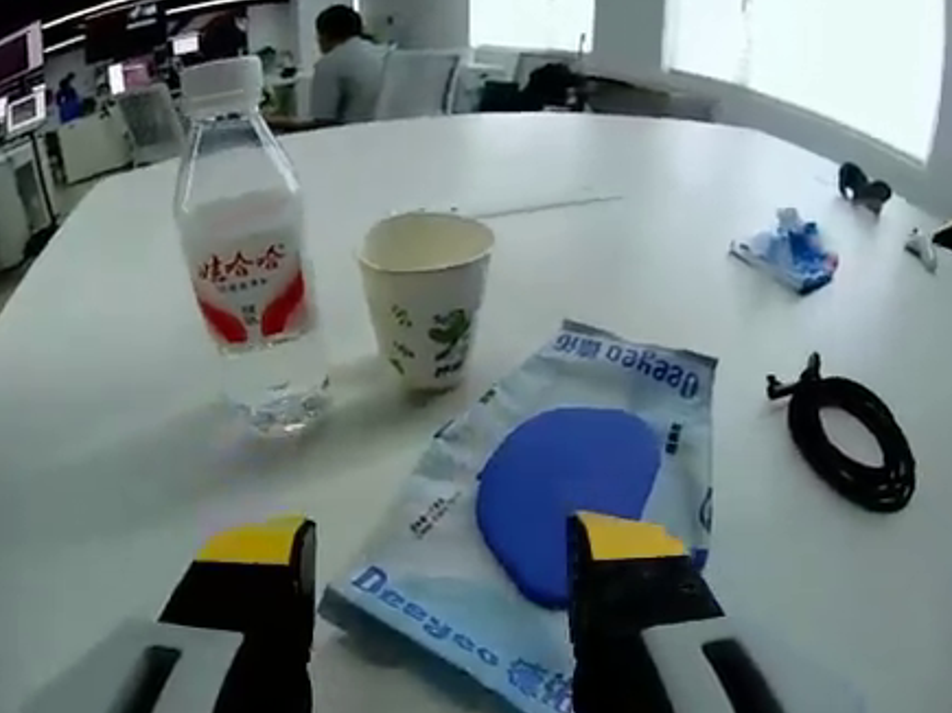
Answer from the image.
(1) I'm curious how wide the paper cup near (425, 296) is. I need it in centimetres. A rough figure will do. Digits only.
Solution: 6
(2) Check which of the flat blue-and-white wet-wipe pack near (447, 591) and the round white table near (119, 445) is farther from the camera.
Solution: round white table
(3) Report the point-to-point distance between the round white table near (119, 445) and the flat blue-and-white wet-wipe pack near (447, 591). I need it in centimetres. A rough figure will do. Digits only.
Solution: 20
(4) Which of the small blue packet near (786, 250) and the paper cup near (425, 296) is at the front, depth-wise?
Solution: paper cup
